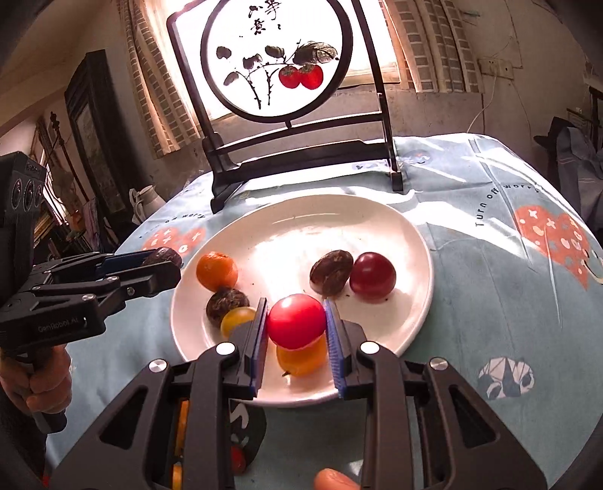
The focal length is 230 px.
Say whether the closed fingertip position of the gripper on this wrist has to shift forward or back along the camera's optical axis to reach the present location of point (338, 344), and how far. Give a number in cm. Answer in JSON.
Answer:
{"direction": "back", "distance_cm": 4.6}

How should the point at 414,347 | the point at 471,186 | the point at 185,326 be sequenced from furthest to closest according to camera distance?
the point at 471,186
the point at 185,326
the point at 414,347

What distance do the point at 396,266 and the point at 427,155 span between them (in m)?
0.319

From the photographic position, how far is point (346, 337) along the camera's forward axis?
3.42 inches

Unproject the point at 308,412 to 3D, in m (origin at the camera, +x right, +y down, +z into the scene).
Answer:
(0.007, 0.116, 0.130)

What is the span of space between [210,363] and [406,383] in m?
0.068

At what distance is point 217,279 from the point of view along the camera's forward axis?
8.61 inches

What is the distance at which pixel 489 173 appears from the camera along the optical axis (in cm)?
26.6

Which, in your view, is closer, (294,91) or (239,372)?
(239,372)

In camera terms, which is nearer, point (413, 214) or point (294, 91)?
point (413, 214)

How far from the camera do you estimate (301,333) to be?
100mm

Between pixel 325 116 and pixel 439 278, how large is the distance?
0.923 meters

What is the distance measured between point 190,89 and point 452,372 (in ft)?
1.739

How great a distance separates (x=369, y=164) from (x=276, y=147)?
28.36 inches

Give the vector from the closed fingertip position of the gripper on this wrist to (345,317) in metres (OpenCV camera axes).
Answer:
(0.037, 0.023, 0.054)

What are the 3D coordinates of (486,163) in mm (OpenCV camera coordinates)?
(333, -146, 290)

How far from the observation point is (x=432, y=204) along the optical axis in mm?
260

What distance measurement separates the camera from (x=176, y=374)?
68mm

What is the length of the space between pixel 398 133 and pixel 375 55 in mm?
705

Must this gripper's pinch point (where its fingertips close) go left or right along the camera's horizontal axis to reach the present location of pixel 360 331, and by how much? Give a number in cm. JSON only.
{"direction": "right", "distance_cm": 2.5}

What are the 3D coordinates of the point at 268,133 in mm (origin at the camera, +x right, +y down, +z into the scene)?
(-56, -206, 389)

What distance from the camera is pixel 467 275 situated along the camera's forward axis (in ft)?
0.544

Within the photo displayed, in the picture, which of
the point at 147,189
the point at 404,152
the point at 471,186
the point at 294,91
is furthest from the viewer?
the point at 147,189

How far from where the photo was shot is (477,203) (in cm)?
23.0

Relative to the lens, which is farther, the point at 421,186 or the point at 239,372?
the point at 421,186

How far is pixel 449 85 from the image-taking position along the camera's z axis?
0.520 meters

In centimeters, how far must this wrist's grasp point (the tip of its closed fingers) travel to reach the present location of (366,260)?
7.7
